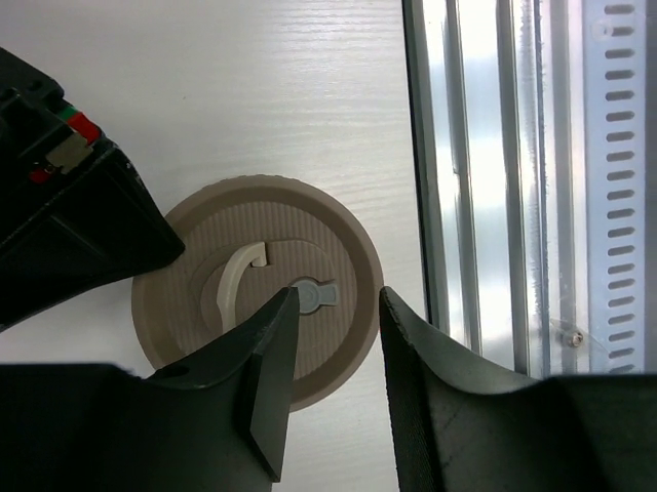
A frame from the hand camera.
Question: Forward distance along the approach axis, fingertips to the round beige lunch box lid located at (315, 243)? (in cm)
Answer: 4 cm ahead.

